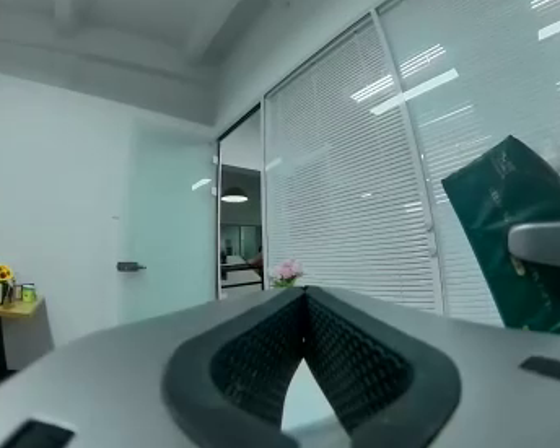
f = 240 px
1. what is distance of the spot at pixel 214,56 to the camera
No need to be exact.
264 centimeters
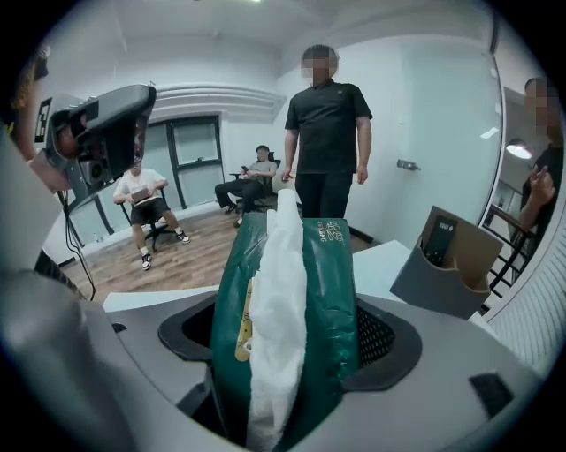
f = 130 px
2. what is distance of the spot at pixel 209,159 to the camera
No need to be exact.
224 centimeters
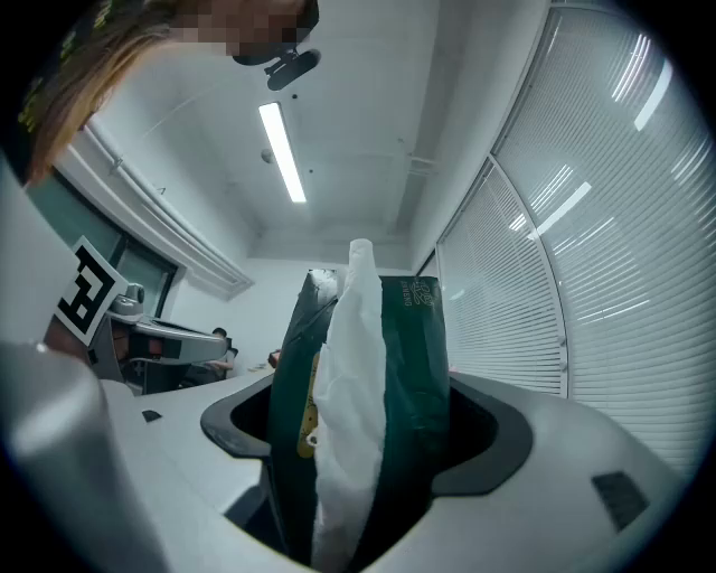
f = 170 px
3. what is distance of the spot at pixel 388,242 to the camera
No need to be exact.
316 centimeters
